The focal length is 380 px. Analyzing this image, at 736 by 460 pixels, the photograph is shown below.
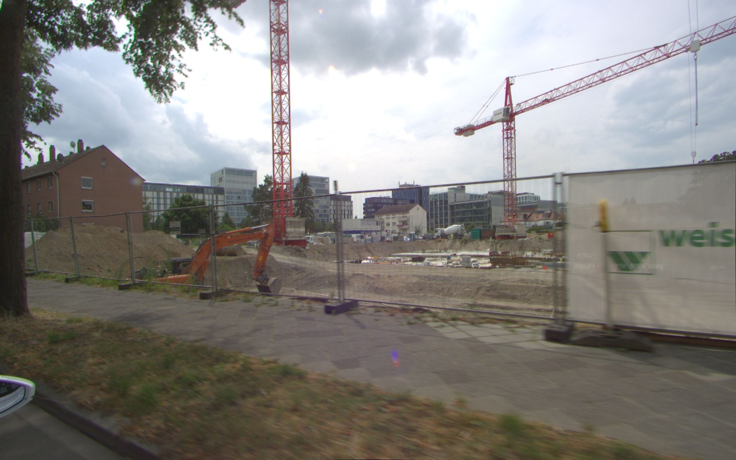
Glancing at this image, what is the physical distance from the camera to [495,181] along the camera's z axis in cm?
515

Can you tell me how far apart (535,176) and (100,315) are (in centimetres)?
727

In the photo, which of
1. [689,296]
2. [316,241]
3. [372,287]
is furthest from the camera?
[316,241]

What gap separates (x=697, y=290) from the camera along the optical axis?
13.4ft

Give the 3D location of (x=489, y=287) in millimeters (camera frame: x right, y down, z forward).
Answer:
(8420, 3370, 26149)

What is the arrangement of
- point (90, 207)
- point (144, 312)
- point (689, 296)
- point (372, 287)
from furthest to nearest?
1. point (90, 207)
2. point (372, 287)
3. point (144, 312)
4. point (689, 296)

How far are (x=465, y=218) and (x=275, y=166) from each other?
5577 centimetres

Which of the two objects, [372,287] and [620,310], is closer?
[620,310]

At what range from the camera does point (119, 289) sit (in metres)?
9.74

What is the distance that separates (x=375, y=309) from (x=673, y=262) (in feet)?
63.7

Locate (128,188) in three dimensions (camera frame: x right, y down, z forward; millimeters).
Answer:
(-32304, -6274, 50597)

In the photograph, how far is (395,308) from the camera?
23.1 meters

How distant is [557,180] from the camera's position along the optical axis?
4.72 metres

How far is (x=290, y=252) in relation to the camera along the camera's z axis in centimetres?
4894

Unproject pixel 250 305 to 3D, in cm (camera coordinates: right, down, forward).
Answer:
(-226, 126, 720)

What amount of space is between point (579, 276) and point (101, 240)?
112ft

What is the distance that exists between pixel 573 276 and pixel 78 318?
287 inches

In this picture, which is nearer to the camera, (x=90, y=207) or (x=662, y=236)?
(x=662, y=236)

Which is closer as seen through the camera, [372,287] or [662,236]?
[662,236]

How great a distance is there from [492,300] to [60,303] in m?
23.2

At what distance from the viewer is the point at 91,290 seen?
9.76 m

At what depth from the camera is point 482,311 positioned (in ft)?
75.8

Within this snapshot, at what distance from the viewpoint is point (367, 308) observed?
2324 centimetres
